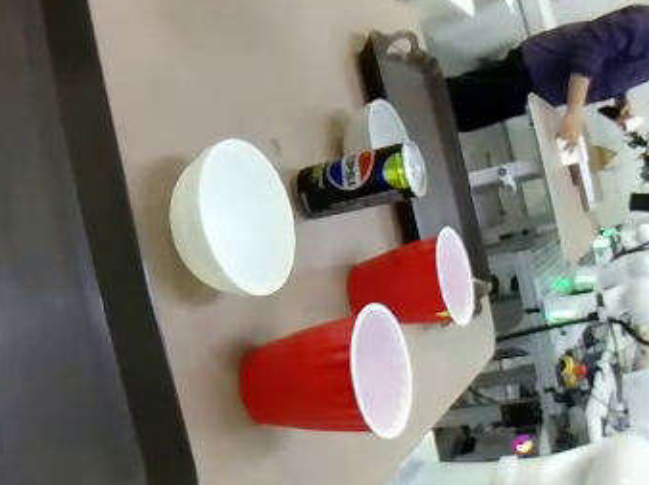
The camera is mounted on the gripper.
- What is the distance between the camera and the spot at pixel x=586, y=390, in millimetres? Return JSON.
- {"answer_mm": 2925}
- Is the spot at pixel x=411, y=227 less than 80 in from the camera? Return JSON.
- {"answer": true}
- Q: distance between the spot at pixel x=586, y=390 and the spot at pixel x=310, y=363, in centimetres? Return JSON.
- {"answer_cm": 278.6}
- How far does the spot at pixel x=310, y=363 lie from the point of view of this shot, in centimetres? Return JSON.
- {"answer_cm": 46.9}
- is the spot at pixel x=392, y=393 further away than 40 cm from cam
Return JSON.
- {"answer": true}
